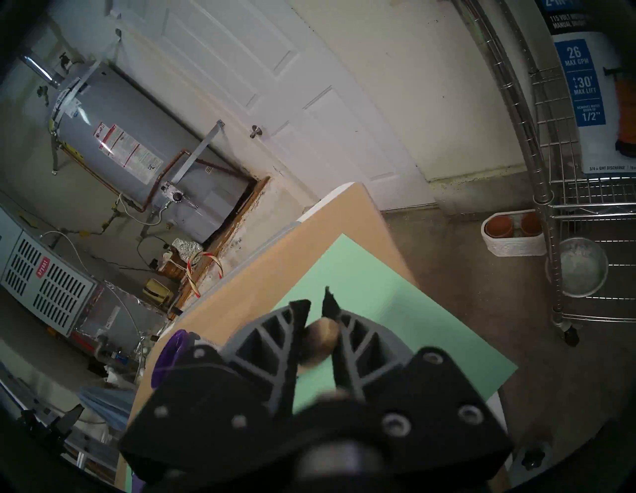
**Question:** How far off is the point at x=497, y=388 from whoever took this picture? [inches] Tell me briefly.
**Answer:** The camera is 4.2 inches from the point at x=497, y=388.

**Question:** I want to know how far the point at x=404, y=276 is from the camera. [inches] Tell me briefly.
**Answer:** It's 7.7 inches away.

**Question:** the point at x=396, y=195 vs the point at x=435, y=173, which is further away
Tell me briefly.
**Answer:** The point at x=396, y=195 is the more distant one.

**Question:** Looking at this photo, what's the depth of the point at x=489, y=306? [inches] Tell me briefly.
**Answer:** About 31.3 inches from the camera.

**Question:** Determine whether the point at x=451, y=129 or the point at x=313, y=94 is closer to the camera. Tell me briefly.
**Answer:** The point at x=451, y=129 is nearer the lens.

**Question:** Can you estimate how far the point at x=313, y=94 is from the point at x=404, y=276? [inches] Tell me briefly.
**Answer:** approx 41.3 inches

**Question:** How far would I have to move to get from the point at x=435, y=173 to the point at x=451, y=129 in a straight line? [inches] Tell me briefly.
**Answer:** Around 9.4 inches, point to point.

